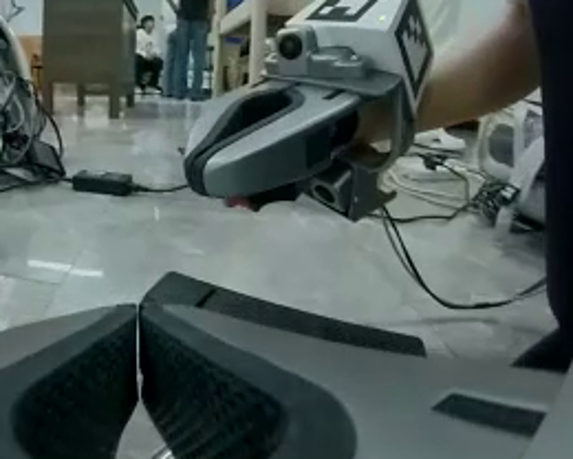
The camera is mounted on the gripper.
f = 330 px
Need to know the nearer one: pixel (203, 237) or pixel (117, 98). pixel (203, 237)
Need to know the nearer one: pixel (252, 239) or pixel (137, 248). pixel (137, 248)
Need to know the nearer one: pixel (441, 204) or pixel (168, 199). pixel (168, 199)
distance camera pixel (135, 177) 69.8 cm
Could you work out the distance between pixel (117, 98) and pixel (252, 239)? 148.1 cm
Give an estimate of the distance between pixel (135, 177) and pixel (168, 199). 15.9 cm
